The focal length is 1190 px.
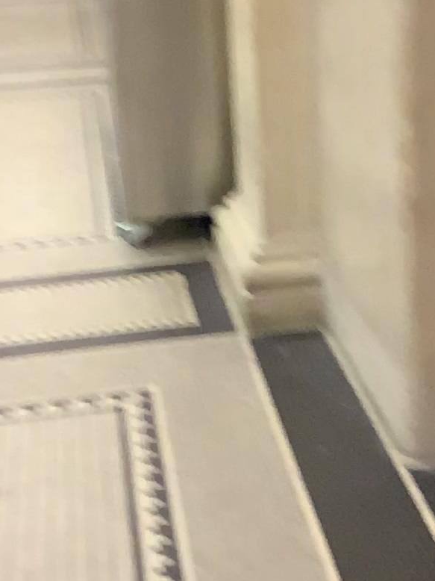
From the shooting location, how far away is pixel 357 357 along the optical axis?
11.0 ft

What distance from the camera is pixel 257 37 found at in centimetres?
379

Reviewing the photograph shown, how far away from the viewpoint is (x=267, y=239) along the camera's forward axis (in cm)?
388

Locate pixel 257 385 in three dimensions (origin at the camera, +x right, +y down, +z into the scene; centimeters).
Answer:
(11, 27, 345)

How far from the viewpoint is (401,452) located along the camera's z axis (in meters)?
3.00

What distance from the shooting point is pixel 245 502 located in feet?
9.38

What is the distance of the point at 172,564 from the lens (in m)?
2.64

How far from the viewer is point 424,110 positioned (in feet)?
8.66

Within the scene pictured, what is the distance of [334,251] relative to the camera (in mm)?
3427

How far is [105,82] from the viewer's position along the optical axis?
14.3 ft
